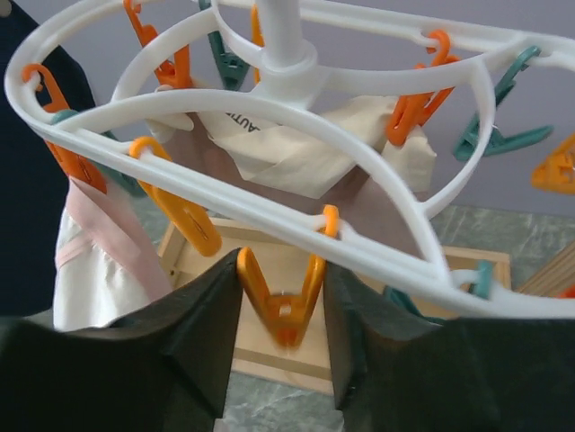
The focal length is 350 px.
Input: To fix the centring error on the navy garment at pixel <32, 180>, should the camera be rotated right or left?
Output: Left.
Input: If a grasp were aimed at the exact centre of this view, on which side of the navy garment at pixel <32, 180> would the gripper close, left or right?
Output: Right.
